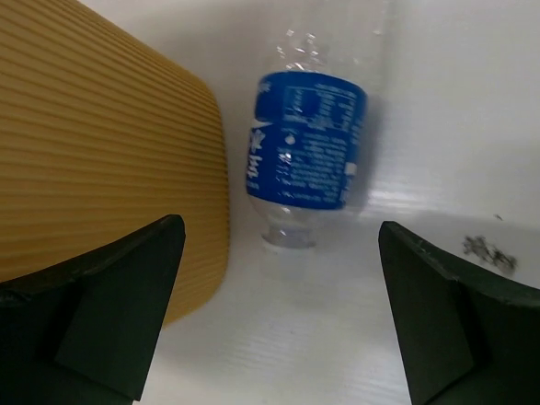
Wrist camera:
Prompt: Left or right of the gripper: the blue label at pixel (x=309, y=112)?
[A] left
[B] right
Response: [B]

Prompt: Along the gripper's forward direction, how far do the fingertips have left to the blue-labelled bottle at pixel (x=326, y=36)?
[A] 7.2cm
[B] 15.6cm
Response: [B]

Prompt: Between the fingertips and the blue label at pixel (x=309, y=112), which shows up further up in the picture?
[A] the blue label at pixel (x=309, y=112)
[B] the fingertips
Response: [A]

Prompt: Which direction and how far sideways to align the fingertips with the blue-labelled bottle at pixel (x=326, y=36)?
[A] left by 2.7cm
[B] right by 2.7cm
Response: [B]

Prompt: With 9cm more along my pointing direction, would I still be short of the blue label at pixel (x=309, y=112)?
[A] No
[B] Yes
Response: [A]

